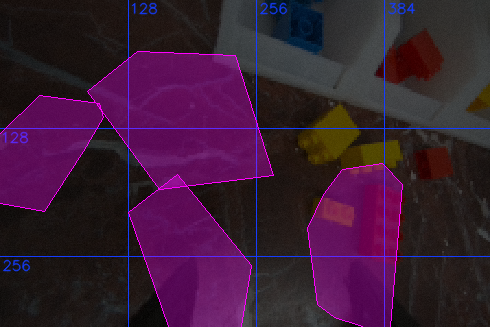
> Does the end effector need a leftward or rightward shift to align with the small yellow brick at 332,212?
Right
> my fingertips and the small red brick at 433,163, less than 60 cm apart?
Yes
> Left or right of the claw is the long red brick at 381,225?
Right
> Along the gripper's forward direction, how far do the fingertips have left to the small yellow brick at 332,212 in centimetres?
About 8.9 cm
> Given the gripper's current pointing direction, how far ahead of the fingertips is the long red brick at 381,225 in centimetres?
About 9.8 cm
